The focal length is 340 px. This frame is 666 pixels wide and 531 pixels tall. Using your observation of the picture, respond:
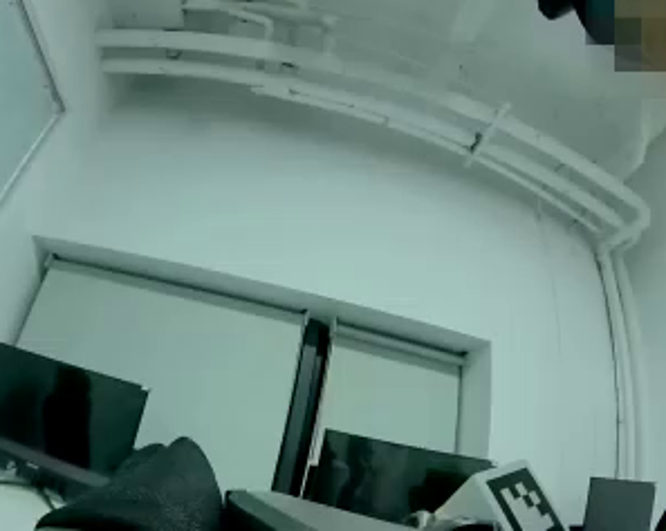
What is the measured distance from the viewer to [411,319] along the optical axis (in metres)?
1.646

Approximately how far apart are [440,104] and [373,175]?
0.538 meters

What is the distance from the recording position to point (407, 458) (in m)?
1.034

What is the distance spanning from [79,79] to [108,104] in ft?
1.162

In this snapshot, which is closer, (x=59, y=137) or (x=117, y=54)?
(x=59, y=137)

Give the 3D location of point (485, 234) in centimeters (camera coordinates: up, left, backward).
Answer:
(19.8, -90.7, -211.1)

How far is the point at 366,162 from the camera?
211.2 cm

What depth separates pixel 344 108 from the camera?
6.358 ft

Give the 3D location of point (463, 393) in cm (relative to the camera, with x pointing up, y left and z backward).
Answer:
(-63.2, -70.4, -174.9)

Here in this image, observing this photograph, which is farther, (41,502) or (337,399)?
(337,399)

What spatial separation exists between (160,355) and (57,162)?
116.2 centimetres

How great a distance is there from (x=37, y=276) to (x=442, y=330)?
2.073m

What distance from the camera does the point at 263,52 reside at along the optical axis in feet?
5.471

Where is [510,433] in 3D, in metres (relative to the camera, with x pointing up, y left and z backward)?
(-0.737, -0.880, -1.509)

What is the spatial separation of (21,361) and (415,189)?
216.3 centimetres

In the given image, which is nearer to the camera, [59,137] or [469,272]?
[59,137]

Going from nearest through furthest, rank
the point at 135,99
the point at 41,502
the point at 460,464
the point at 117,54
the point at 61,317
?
1. the point at 41,502
2. the point at 460,464
3. the point at 61,317
4. the point at 117,54
5. the point at 135,99

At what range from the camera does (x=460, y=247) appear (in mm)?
1983

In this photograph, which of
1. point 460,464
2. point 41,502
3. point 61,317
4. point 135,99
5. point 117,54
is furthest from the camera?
point 135,99

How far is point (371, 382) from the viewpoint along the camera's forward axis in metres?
1.641

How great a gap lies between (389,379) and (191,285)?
108.0cm

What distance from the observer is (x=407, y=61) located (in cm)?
228.2

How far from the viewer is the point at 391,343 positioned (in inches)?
69.03
